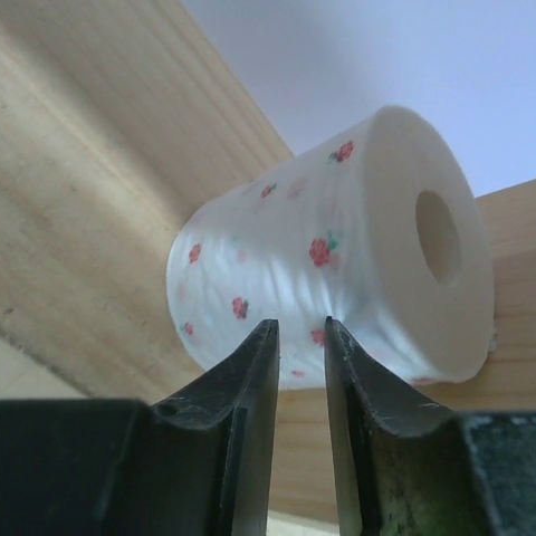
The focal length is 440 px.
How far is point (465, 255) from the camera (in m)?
0.187
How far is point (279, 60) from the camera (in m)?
0.427
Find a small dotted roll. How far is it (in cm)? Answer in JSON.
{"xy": [329, 268], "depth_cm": 14.6}
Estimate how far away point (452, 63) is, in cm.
36.4
